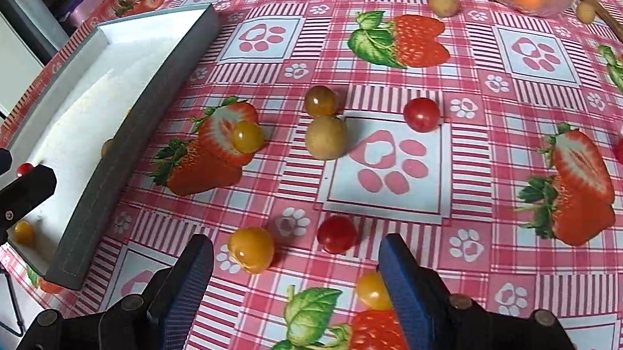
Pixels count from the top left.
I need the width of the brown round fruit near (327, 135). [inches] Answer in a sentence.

The brown round fruit near (327, 135) is approximately 1.0 in in width.

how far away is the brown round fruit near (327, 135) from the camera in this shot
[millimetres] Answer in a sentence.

Measured from the camera, the brown round fruit near (327, 135) is 176 mm away.

